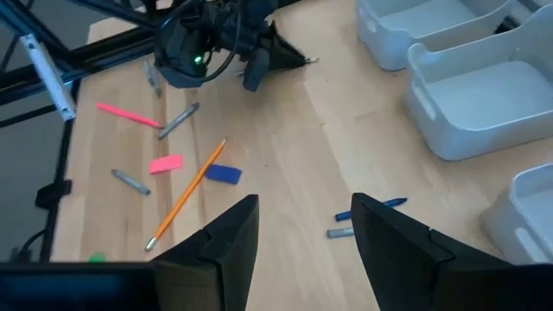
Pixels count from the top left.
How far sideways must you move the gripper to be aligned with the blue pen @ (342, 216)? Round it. 7 centimetres right
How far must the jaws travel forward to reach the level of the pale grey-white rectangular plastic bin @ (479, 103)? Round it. 28 centimetres
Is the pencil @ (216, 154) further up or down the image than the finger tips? Up
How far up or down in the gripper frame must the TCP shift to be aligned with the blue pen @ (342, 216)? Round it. 13 centimetres down
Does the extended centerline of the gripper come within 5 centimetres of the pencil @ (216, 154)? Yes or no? No
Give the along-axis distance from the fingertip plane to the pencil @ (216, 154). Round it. 29 centimetres
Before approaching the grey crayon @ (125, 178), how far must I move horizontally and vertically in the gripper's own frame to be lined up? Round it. 24 centimetres left; 12 centimetres down
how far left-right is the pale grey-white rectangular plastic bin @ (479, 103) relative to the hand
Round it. 26 centimetres right
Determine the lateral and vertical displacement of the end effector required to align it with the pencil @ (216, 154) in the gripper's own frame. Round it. 10 centimetres left; 9 centimetres down
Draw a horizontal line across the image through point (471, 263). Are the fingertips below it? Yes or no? No
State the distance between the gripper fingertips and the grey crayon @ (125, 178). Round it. 40 centimetres
